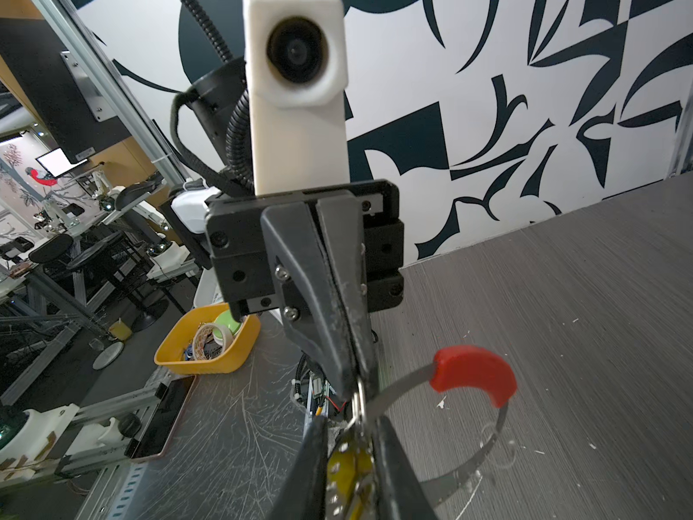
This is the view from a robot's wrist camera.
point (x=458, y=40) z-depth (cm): 51.3
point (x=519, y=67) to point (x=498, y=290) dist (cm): 39.0
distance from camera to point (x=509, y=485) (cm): 34.3
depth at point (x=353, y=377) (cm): 8.5
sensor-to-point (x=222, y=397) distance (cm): 61.2
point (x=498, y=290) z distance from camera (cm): 54.7
